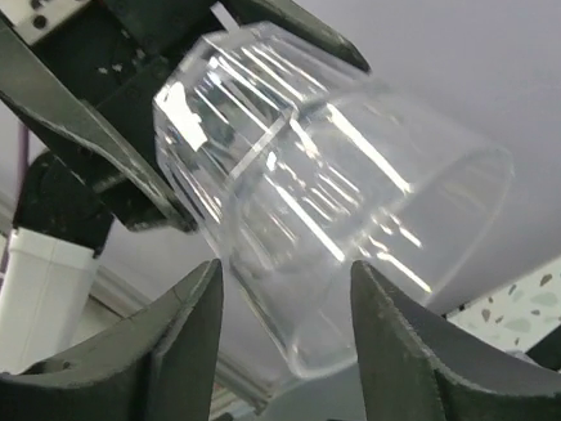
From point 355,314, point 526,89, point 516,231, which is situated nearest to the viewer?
point 355,314

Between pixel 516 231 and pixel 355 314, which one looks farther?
pixel 516 231

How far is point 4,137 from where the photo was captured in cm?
63.5

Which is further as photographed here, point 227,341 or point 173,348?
point 227,341

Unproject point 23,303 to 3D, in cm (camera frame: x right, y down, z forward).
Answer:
(-16.8, 6.0, 33.1)

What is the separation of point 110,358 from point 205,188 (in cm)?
7.0

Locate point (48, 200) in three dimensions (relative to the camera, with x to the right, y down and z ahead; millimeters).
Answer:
(-138, -6, 301)

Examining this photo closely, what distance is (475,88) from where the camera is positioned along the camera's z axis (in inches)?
22.04

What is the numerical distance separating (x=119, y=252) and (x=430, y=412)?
2.314 feet

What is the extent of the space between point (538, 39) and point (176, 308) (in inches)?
21.71

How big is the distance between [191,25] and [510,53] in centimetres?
43.2

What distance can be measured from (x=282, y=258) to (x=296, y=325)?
0.02 m

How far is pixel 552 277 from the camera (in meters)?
0.62

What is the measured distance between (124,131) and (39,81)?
43 mm

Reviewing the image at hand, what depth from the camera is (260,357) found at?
824 mm

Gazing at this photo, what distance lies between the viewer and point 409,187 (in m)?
0.11

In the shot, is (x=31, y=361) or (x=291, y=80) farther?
(x=31, y=361)

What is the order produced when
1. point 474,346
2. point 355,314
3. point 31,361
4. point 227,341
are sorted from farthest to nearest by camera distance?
point 227,341 > point 31,361 > point 355,314 > point 474,346

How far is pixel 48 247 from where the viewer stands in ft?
1.03

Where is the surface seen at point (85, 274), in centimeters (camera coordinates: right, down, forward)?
(-12.8, 4.2, 33.3)

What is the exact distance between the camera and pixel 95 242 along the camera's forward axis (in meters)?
0.32

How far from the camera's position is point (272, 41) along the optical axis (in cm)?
15.6

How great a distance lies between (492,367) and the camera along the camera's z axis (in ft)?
0.23
